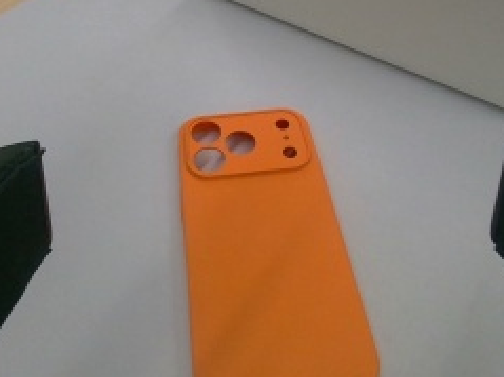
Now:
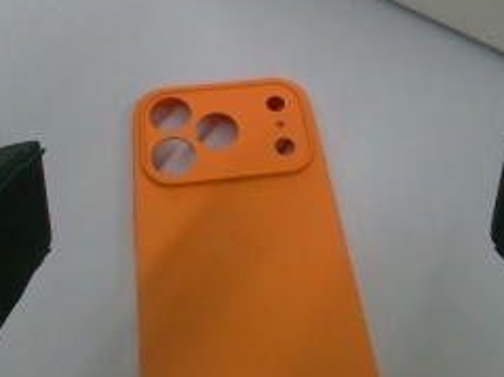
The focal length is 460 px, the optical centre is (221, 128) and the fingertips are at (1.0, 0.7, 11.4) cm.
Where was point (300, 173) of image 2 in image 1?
[301, 169]
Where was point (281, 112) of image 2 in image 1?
[286, 130]
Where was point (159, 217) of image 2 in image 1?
[200, 200]
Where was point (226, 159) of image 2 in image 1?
[247, 160]
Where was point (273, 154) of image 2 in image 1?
[281, 157]
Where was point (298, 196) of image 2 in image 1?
[300, 185]
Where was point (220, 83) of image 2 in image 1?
[241, 112]
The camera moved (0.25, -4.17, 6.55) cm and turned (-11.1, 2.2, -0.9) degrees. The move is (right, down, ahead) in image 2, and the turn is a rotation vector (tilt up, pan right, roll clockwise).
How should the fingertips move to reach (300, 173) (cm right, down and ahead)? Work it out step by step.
Match in image 1: (301, 169)
Lens distortion: small
Without the rotation = (301, 169) rotated by (11.1, -2.2, 0.9) degrees = (283, 81)
Disparity in y = 81 - 173 = -92 px
Pixels from centre = 81 - 128 = -47 px
Depth = (focal length × move down - pixels from centre × move ahead) / disparity = (460 × (-4.17) - (-47) × 6.55) / (-92) = (-1918.2 - (-307.85)) / (-92) = -1610.35 / (-92) = 17.5 cm
Right of the camera = (x - centre x) × depth / focal length = (300 - 221) × 17.5 / 460 = 3.0 cm
Down from the camera = (y - centre y) × depth / focal length = (173 - 128) × 17.5 / 460 = 1.7 cm
From the fingertips = (right, down, depth) - fingertips = (3.0, 1.7, 17.5) - (1.0, 0.7, 11.4) = (2.0, 1.0, 6.1) cm
Between the fingers? no
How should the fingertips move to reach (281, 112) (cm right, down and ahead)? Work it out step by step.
Match in image 1: (286, 130)
Lens distortion: small
Without the rotation = (286, 130) rotated by (11.1, -2.2, 0.9) degrees = (270, 41)
Disparity in y = 41 - 112 = -71 px
Pixels from centre = 41 - 128 = -87 px
Depth = (focal length × move down - pixels from centre × move ahead) / disparity = (460 × (-4.17) - (-87) × 6.55) / (-71) = (-1918.2 - (-569.85)) / (-71) = -1348.35 / (-71) = 19.0 cm
Right of the camera = (x - centre x) × depth / focal length = (281 - 221) × 19.0 / 460 = 2.5 cm
Down from the camera = (y - centre y) × depth / focal length = (112 - 128) × 19.0 / 460 = -0.7 cm
From the fingertips = (right, down, depth) - fingertips = (2.5, -0.7, 19.0) - (1.0, 0.7, 11.4) = (1.5, -1.4, 7.6) cm
Between the fingers? no
